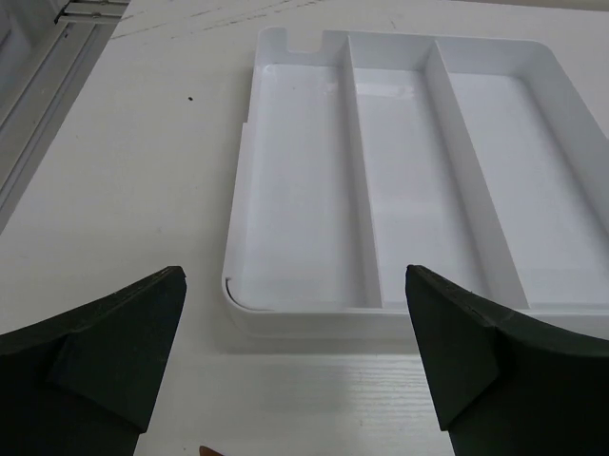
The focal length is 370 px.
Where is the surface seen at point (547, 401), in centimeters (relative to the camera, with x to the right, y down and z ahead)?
(4.1, 2.8, 6.2)

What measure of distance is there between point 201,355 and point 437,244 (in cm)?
16.5

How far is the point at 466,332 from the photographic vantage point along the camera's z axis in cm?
9.4

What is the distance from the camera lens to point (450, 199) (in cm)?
27.3

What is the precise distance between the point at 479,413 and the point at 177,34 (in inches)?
16.51

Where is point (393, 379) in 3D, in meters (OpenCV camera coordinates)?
(0.048, 0.082, 0.207)

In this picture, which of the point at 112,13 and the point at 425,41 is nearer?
the point at 425,41

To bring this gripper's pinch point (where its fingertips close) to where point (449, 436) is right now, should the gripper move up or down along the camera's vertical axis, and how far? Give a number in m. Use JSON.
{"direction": "down", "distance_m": 0.043}

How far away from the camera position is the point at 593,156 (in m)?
0.28

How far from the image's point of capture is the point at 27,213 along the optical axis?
253 millimetres

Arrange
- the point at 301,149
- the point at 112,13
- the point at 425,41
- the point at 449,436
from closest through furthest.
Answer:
the point at 449,436
the point at 301,149
the point at 425,41
the point at 112,13

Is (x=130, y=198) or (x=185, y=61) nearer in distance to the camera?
(x=130, y=198)

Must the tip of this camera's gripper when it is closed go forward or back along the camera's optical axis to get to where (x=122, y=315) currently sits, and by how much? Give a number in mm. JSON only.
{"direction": "back", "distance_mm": 48}

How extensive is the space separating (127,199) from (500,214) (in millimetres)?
269

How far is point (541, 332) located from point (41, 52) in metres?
0.49

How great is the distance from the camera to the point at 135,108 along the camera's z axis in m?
0.32

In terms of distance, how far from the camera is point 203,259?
241 mm

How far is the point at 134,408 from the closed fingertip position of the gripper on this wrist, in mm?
70

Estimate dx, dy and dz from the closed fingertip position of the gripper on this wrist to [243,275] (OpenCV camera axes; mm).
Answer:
(-34, 10, 83)

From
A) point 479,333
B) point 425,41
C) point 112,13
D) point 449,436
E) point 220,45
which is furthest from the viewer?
point 112,13

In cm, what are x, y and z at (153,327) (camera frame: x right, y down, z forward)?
(-5.1, 3.1, 12.2)

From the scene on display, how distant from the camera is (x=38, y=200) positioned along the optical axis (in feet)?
0.85

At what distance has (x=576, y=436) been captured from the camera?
60 mm

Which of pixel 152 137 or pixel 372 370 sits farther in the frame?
pixel 152 137

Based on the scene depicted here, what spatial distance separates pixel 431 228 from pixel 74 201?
0.823 ft

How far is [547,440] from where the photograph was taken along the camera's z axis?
0.219ft

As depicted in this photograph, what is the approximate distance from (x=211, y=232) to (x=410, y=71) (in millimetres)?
250
